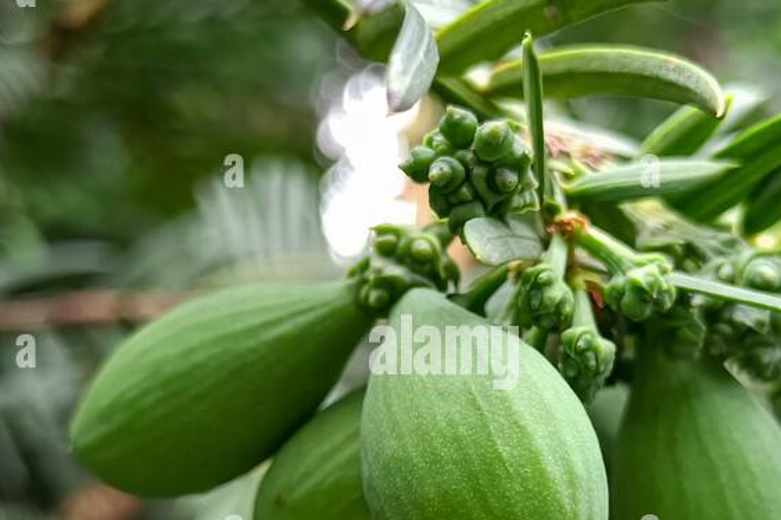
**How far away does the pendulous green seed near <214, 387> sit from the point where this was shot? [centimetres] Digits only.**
14.3

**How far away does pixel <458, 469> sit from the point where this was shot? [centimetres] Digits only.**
12.6

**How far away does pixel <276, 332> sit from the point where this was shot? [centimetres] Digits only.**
14.3

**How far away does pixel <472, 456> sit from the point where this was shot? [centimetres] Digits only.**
12.6

